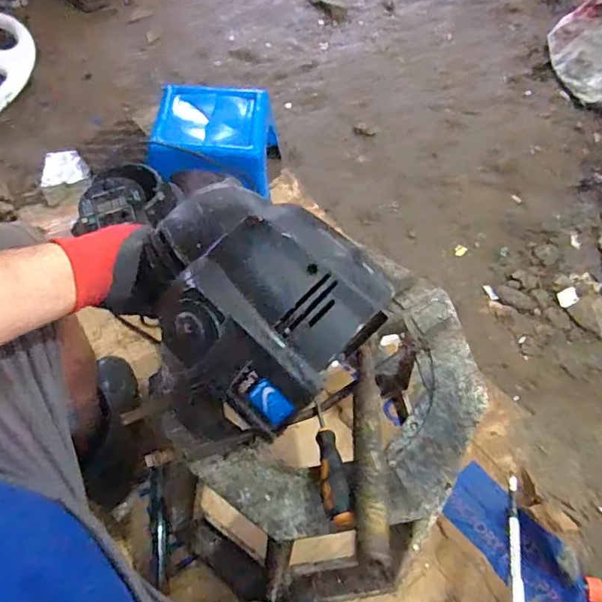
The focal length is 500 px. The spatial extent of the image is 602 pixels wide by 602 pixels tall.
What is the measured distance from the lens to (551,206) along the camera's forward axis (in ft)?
4.37

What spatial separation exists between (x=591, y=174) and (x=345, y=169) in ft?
2.24

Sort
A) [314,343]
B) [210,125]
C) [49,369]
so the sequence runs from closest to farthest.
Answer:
[314,343], [49,369], [210,125]

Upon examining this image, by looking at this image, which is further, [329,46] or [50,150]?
[329,46]

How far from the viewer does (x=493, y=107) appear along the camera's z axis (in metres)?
1.47

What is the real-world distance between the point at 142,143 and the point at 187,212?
867 mm

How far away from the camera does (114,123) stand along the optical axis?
1.29m

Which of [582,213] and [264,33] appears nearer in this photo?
[582,213]

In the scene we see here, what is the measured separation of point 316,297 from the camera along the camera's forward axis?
450 millimetres

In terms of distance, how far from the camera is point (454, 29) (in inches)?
64.83

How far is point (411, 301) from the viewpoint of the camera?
0.69 metres

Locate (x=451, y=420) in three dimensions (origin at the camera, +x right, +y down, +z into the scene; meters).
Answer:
(0.179, 0.142, 0.599)

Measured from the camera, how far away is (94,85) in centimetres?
137.5

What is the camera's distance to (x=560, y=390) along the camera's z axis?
40.42 inches

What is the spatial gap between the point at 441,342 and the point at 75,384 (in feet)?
1.52

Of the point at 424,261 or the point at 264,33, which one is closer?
the point at 424,261

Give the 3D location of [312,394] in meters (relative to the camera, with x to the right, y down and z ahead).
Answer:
(0.009, 0.080, 0.424)

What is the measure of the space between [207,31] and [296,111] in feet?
1.44

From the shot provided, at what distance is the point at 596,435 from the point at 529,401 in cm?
12.7

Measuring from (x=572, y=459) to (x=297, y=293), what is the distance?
76.5 cm

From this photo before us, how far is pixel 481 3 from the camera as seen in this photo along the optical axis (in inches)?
67.46

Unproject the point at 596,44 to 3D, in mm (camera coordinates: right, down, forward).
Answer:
(849, -740, 1470)

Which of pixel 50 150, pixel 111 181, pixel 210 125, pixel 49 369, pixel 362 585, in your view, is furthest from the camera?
pixel 50 150
